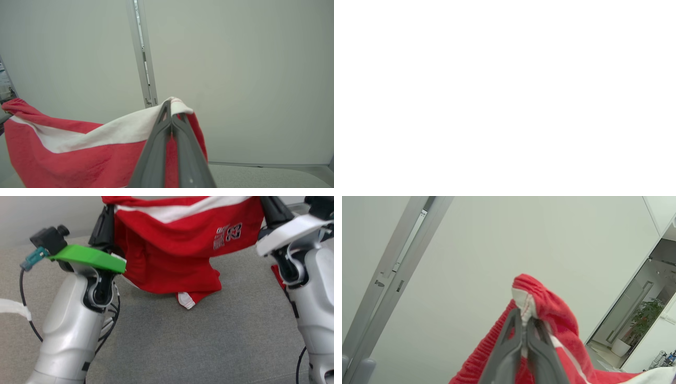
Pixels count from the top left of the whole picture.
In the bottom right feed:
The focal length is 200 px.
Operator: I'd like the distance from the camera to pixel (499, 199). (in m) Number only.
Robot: 0.567
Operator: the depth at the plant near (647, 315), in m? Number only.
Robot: 3.898
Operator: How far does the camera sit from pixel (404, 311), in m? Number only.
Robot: 0.559
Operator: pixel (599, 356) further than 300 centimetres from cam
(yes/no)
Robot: yes
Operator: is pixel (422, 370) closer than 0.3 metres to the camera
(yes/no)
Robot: no
